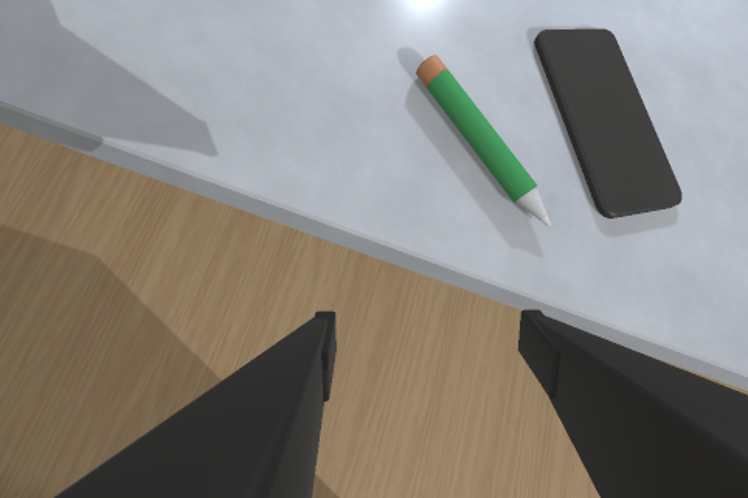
**how much sideways and how much vertical for the gripper to target the marker seen at column 481, row 137
(Unit: mm)**
54 mm right and 54 mm up, roughly.

**I need to line up with the phone. How far sideways, in mm?**
Approximately 155 mm right.

**Estimate how far from the lens the phone is. (Unit: mm)**
Looks like 335 mm.

**In the direction the fingers point, how far is the marker seen at column 481, row 137 ahead of the jaws, in mm?**
171 mm.

**Before grasping pixel column 731, row 205, does the gripper need to go left? (Y/N)**
N

